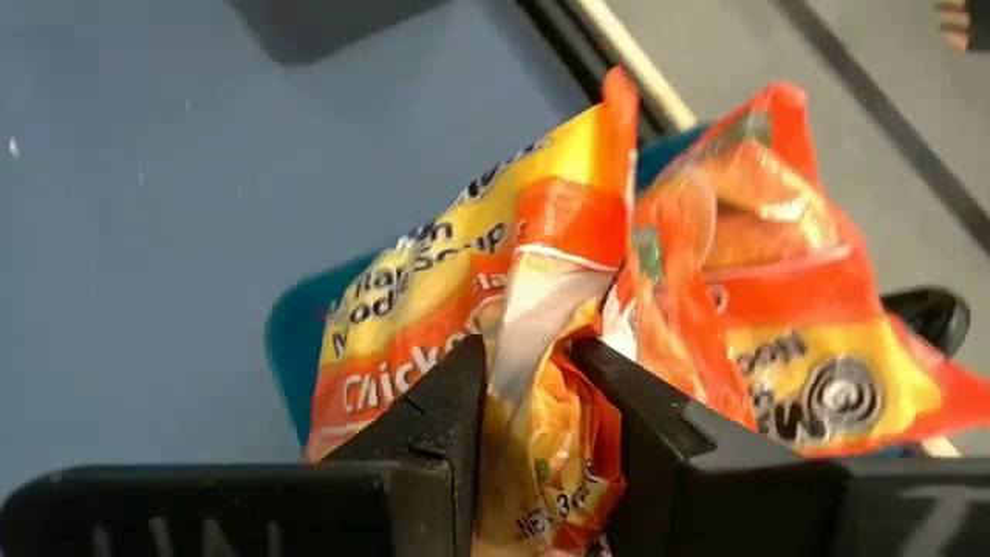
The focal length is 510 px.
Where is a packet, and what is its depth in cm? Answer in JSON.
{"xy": [857, 389], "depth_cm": 11.1}
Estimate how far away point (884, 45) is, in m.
1.19
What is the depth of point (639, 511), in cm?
7.1
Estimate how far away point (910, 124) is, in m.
1.13
